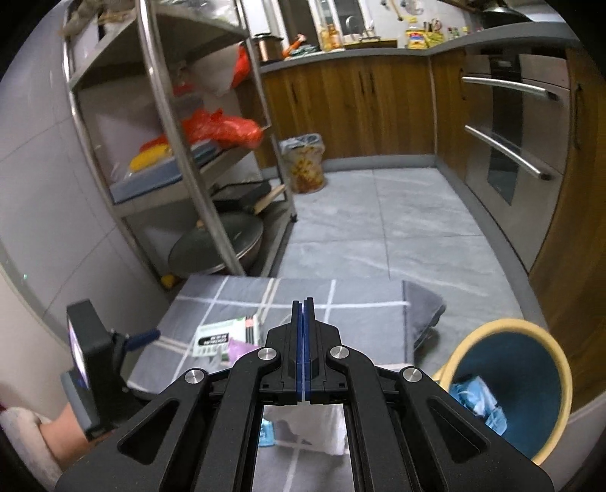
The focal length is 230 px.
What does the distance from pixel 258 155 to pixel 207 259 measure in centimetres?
112.7

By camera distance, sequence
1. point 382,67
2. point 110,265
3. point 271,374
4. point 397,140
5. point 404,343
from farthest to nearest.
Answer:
point 397,140, point 382,67, point 110,265, point 404,343, point 271,374

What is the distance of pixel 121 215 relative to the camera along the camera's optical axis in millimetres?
498

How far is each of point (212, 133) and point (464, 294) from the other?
83.9 centimetres

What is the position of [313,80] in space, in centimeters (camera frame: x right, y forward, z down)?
(5.6, 109.8, -98.7)

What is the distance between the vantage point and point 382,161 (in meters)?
1.363

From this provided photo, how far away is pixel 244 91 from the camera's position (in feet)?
3.924

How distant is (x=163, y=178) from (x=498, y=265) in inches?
40.59

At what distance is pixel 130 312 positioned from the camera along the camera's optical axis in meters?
0.595

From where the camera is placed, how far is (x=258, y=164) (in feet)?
5.073

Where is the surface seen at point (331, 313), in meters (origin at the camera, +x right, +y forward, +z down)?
(0.049, 0.392, 0.109)

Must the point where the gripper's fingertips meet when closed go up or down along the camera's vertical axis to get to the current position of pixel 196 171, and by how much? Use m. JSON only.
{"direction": "up", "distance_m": 0.191}

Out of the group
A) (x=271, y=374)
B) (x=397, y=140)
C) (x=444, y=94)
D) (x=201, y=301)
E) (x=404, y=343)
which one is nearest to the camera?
(x=271, y=374)

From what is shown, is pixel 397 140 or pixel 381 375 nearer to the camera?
pixel 381 375

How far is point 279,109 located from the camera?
4.117 feet

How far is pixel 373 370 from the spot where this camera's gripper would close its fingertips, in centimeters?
6.5

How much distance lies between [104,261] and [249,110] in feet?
4.054

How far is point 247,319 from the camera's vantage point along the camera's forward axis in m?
0.398

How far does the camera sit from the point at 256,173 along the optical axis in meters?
1.519

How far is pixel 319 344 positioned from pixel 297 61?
4.772 ft

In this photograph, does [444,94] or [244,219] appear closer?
[244,219]

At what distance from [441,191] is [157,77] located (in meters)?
1.275

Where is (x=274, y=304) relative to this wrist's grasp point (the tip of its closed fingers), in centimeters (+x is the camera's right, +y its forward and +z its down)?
(-5.8, 30.7, 6.7)

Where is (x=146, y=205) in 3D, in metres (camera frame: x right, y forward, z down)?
(-0.373, 0.458, -0.107)

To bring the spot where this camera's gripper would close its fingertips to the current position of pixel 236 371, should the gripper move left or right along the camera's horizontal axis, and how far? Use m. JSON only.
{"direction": "left", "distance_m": 0.024}

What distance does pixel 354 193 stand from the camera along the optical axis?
1202 millimetres

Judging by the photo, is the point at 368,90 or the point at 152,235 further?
the point at 368,90
